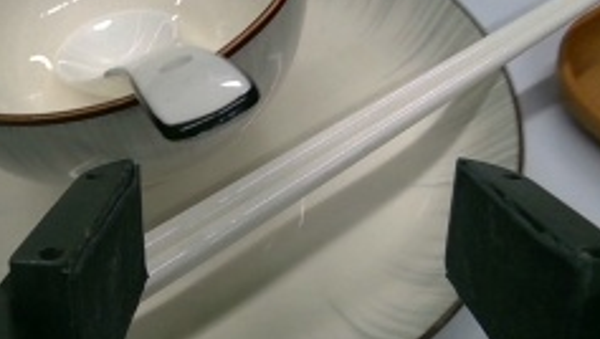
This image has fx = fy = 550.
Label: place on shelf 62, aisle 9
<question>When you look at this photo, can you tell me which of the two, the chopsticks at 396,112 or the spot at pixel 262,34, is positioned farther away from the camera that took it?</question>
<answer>the chopsticks at 396,112</answer>
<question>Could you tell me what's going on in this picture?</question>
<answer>A large pale plate with a dark rim sits on a light surface, with a brown-rimmed bowl and a pair of white chopsticks on it. A white spoon with a dark edge on its handle rests in the bowl. Two dark gripper fingers reach in from the left and right, and part of a brown object shows at the right edge.</answer>
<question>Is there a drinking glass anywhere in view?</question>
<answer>No, I don't see a drinking glass here.</answer>
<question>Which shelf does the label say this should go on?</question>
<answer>The label says it should go on shelf 62.</answer>
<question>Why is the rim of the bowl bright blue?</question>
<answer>It's actually brown.</answer>
